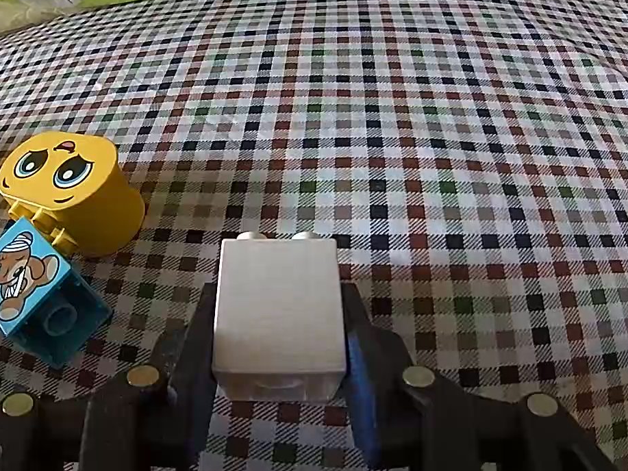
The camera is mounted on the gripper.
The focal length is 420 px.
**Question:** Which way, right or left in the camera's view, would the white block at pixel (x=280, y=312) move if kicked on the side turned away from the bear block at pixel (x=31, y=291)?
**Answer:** Left

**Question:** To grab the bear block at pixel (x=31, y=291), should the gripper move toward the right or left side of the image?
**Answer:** Left

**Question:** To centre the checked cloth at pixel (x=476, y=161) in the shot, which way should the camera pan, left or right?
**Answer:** Right

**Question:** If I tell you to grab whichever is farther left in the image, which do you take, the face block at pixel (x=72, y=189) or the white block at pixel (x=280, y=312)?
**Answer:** The face block

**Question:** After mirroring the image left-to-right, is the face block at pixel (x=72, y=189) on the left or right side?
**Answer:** Right

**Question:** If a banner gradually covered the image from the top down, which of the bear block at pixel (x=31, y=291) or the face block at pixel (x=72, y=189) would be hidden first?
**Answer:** The face block

